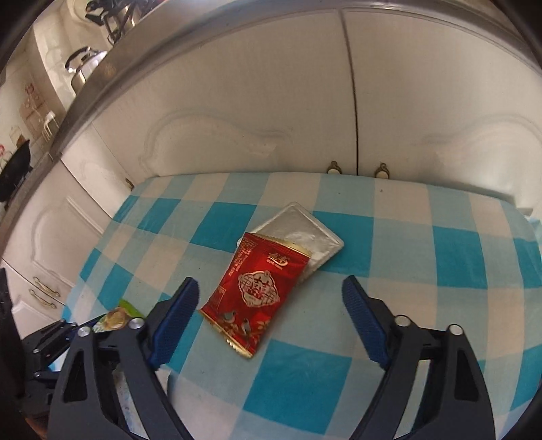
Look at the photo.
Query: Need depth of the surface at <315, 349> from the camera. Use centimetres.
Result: 11.3 cm
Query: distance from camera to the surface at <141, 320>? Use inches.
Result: 2.7 in
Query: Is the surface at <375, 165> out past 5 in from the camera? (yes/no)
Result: Yes
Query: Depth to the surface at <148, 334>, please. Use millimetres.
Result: 63 mm
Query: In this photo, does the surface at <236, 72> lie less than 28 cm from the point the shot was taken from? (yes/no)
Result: Yes
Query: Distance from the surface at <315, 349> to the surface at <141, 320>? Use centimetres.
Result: 10.1 cm
